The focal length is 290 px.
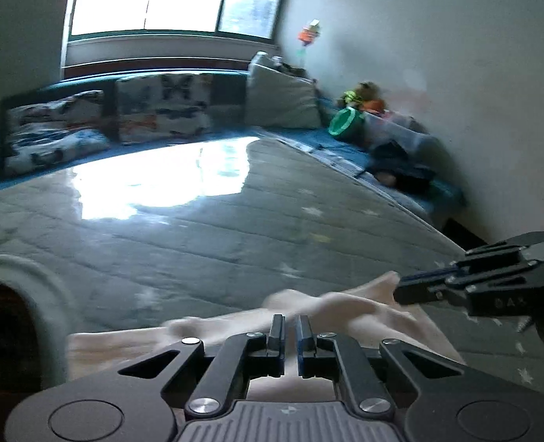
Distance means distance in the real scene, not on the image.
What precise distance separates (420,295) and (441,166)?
1957mm

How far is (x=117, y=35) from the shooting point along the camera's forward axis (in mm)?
1864

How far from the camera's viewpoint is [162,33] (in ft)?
6.90

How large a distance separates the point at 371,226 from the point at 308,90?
2135 millimetres

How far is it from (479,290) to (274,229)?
0.23 metres

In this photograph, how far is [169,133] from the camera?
159.8 centimetres

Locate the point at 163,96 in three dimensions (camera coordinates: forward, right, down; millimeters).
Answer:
(1586, -661, -762)

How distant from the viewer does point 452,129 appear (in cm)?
164.7

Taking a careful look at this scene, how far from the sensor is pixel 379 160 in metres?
1.48

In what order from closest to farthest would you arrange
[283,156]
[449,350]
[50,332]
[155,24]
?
[50,332] → [449,350] → [283,156] → [155,24]

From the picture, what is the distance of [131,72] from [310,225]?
184.1 cm

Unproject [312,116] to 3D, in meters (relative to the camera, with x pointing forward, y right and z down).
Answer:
(2.164, 0.299, -0.813)

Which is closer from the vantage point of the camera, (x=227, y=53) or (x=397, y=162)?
(x=397, y=162)

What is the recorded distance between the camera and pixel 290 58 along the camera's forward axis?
104.79 inches

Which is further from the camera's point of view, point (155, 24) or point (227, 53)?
point (227, 53)

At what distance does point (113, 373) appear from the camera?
2.52 inches

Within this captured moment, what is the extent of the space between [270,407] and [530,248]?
0.726 ft

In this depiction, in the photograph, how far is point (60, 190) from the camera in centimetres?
33.9

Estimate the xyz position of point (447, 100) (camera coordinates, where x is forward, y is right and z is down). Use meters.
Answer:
(1.621, 1.168, -0.863)

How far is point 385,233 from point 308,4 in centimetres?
293.5

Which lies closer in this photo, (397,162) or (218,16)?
(397,162)

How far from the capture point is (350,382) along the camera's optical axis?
6.6 cm

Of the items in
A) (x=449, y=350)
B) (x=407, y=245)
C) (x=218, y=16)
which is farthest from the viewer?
(x=218, y=16)
